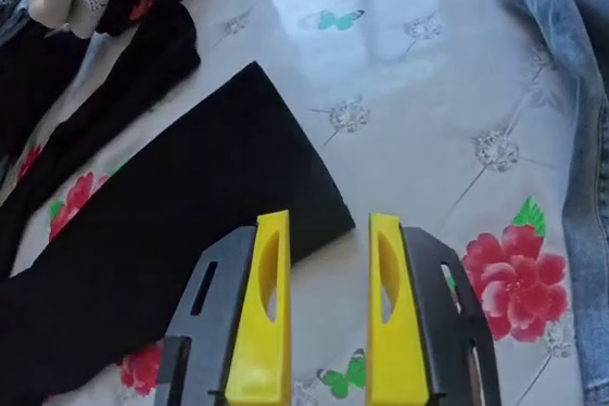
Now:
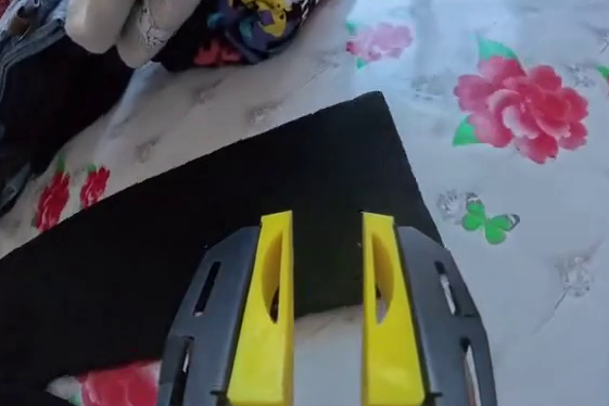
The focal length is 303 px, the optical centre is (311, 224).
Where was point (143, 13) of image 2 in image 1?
out of view
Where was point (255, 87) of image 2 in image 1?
hidden
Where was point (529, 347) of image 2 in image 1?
[396, 84]
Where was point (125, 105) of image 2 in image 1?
[81, 74]
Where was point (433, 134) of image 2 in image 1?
out of view
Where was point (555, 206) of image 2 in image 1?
[397, 0]
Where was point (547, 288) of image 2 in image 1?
[401, 44]
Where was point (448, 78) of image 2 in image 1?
out of view
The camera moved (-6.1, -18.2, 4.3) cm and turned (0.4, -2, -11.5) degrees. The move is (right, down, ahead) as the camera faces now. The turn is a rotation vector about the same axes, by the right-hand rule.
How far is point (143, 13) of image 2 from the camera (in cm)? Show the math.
In image 1: out of view, so can't triangulate
Depth ~ 27.1 cm
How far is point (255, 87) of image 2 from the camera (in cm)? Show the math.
In image 1: hidden, so can't triangulate
Depth ~ 34.1 cm
